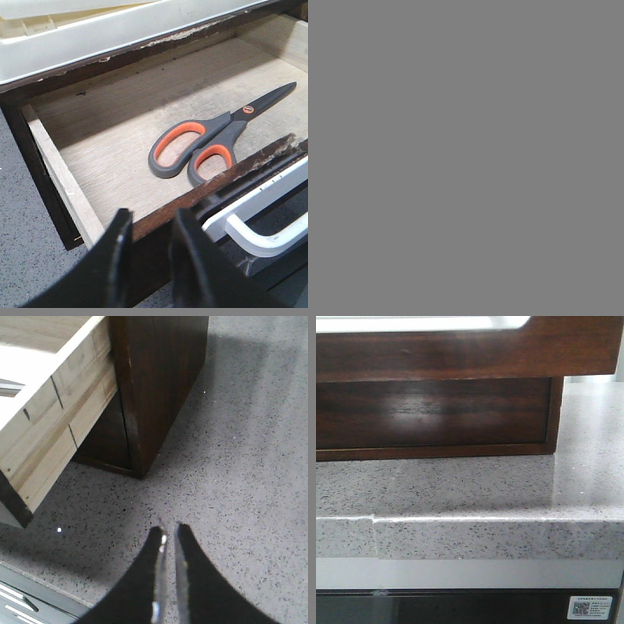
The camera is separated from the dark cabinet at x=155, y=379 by 29.2 centimetres.
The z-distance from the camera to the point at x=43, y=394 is 17.6 centimetres.
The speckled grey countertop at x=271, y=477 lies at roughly 33.2 centimetres from the camera.
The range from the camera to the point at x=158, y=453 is 36.3 centimetres.
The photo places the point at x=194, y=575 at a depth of 8.1 centimetres.
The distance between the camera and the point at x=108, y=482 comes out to 34.1 centimetres.
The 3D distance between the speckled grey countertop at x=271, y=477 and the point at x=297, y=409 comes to 12.7 centimetres.
